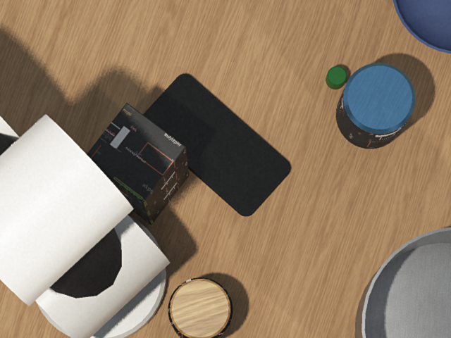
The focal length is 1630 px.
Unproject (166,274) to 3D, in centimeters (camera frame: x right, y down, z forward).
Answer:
(-6.3, 11.3, 174.3)

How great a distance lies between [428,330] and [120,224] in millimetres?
401

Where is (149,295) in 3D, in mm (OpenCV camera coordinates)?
(-80, 132, 1705)

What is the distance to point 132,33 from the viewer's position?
1.78 m

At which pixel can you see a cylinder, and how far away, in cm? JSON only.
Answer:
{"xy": [336, 77], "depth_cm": 174.8}

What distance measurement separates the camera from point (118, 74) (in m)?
1.77

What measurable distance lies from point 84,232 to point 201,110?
0.48 metres

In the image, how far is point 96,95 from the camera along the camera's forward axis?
1.77 metres

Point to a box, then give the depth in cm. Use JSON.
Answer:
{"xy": [141, 162], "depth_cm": 155.0}

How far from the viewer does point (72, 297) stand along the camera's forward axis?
1507 millimetres

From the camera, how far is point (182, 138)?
1755mm

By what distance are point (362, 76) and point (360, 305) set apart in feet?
0.78

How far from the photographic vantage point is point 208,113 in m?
1.76

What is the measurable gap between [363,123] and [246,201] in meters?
0.17

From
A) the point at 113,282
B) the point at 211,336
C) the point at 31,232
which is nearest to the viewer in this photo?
the point at 31,232

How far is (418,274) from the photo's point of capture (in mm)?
1741

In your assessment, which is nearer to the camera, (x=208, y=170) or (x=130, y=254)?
(x=130, y=254)

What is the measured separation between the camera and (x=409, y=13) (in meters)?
1.77

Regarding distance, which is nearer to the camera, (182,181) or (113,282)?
(113,282)
